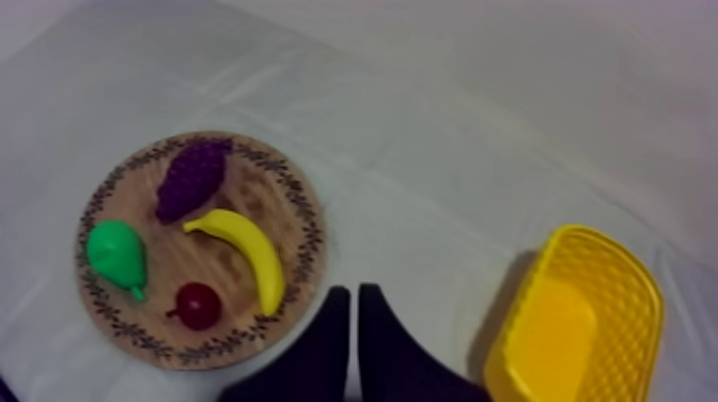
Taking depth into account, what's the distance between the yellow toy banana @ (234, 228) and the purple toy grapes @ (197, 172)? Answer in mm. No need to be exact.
approx. 83 millimetres
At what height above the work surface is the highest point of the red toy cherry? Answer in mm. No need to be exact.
approx. 39 millimetres
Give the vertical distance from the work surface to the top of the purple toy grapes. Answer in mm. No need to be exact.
approx. 48 millimetres
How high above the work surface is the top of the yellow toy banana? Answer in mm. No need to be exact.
approx. 35 millimetres
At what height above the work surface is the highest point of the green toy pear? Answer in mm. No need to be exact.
approx. 58 millimetres
